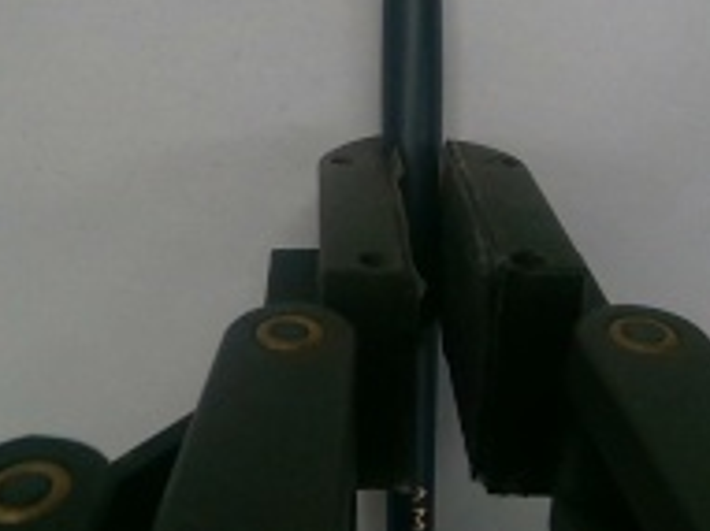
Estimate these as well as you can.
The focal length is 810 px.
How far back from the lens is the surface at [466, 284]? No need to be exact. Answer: The camera is 8 centimetres from the surface at [466, 284].
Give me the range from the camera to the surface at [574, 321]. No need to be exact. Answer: Somewhere near 8 centimetres.
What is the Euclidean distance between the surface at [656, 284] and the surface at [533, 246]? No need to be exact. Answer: approx 4 centimetres
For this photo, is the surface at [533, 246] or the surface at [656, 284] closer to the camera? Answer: It looks like the surface at [533, 246] is nearer.
